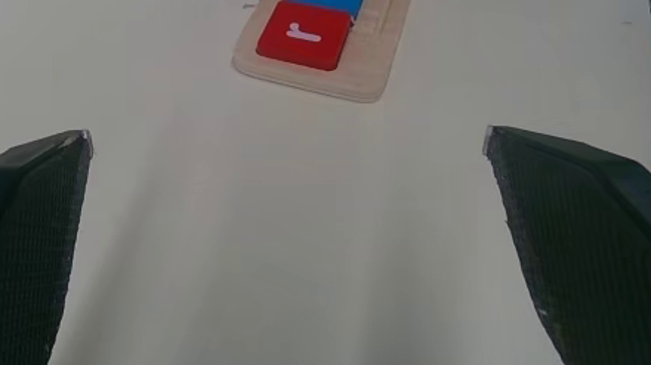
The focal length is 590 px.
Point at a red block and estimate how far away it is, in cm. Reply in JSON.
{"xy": [302, 33], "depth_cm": 21.9}
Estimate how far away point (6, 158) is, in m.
0.083
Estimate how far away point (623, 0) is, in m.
0.236
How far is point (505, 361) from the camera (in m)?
0.143
